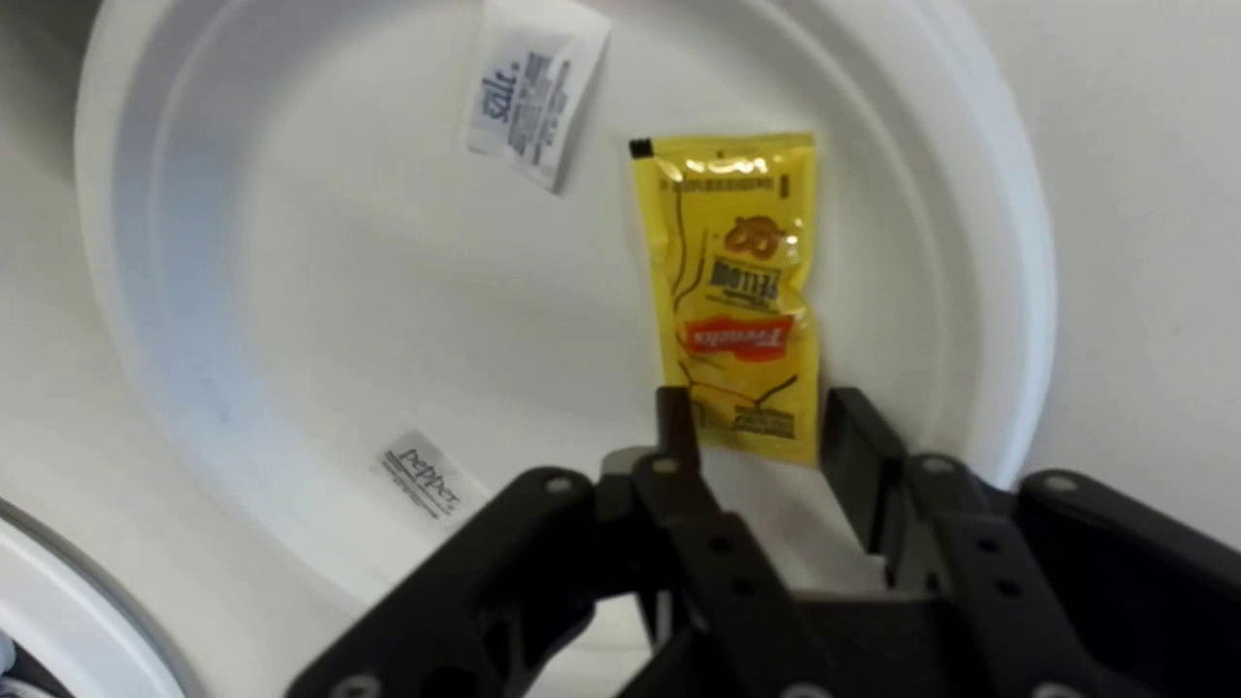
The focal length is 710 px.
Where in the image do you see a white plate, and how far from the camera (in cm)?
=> (1018, 252), 12.7 centimetres
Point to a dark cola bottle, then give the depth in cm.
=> I can't find the dark cola bottle in this picture.
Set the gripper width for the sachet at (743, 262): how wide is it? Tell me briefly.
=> 3.4 centimetres, roughly.
